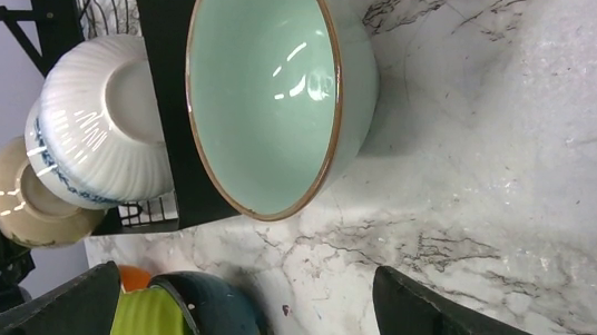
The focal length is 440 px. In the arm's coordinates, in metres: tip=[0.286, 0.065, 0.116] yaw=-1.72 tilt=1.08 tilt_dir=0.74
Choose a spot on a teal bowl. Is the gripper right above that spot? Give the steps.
Teal bowl: pixel (257, 70)
Spot straight below the gripper: (431, 221)
Error right in the image ≈ -0.090 m
Error up in the image ≈ 0.071 m
Image right, in the arm's axes = (cos(yaw), sin(yaw)) = (cos(-1.72), sin(-1.72)) = (-0.149, -0.989)
Image up, in the arm's axes = (-sin(yaw), cos(yaw)) = (0.989, -0.149)
Move = error right × image right + error up × image up = -0.090 × (-0.149, -0.989) + 0.071 × (0.989, -0.149) = (0.084, 0.078) m
Target = tip + move = (0.286, 0.065) + (0.084, 0.078) = (0.370, 0.143) m
Distance to move = √(0.084² + 0.078²) = 0.115 m
Lined up (within 0.02 m)? 0.115 ≥ 0.02, so no
